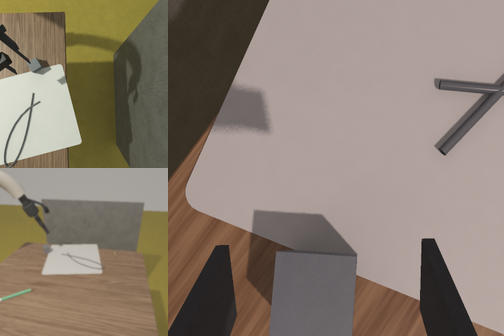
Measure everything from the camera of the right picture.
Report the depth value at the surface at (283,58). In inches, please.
The surface at (283,58) sits about 10.5 inches away.
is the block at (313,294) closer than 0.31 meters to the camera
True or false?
true
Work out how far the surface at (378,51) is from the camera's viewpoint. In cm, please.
Looks like 26.4 centimeters.
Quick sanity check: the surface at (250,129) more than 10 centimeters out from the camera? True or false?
true
